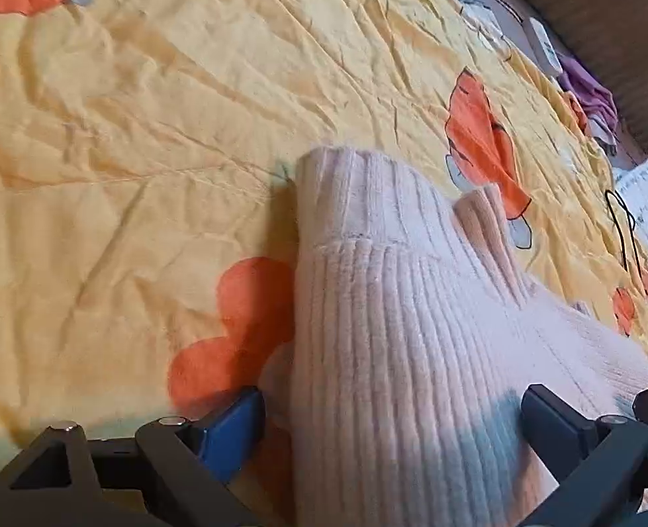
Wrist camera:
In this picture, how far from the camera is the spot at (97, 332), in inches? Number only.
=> 5.2
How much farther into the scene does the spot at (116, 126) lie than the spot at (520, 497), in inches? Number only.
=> 1.8
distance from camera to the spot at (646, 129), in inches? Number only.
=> 72.9
